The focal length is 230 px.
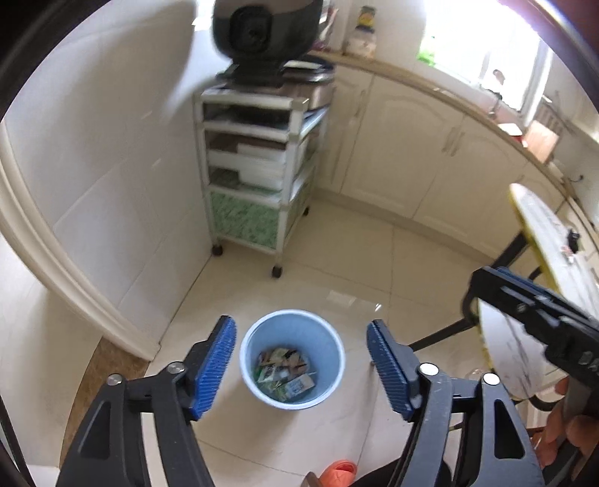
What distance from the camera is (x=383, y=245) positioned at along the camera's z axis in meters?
1.199

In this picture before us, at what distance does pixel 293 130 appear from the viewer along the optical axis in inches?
21.55

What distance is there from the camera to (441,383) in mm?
65

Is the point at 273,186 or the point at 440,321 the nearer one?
the point at 273,186

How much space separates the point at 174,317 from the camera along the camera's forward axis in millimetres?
837

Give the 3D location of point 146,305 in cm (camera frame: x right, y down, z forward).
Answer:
(-51.1, 14.7, 64.5)

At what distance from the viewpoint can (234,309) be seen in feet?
2.957

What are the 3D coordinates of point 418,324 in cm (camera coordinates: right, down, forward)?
(54.6, 29.2, 95.6)

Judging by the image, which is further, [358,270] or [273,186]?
[358,270]

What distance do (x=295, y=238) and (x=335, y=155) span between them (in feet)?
1.534

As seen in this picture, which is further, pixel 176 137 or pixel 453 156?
pixel 453 156

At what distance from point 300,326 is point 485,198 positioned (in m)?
1.116

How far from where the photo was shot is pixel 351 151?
1030 millimetres

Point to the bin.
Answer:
(247, 348)

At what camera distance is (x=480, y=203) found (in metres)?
0.936

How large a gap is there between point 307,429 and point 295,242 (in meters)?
0.827

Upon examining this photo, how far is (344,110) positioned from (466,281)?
45.79 inches

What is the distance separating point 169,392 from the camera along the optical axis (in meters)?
0.061
